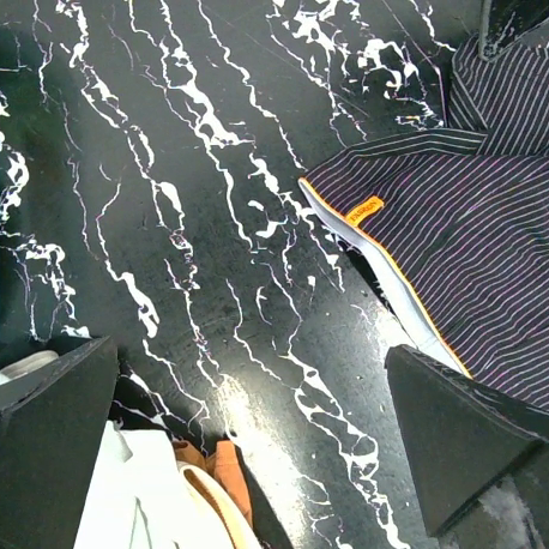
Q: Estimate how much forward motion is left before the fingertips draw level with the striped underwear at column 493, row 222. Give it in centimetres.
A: Around 16.1 centimetres.
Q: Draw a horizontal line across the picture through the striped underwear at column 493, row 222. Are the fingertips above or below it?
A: Below.
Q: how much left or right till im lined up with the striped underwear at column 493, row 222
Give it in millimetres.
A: Right by 160 millimetres.
